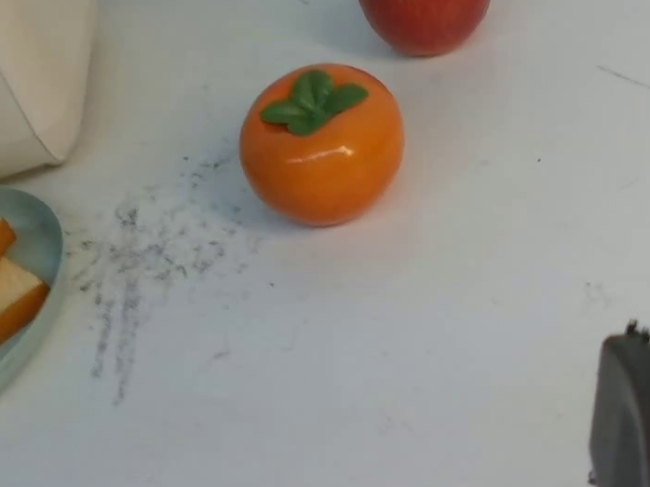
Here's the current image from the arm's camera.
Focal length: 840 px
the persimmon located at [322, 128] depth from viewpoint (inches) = 15.5
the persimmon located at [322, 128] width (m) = 0.081
